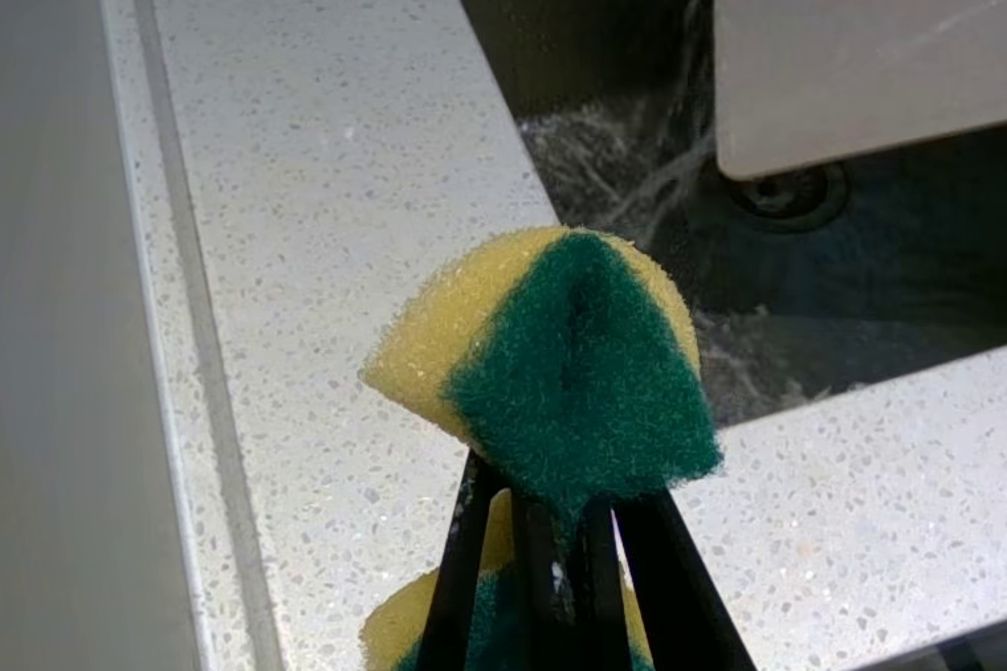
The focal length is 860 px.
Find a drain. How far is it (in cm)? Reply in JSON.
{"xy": [790, 201], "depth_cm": 67.6}
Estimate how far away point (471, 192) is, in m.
0.397
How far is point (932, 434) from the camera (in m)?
0.325
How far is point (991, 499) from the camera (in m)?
0.313
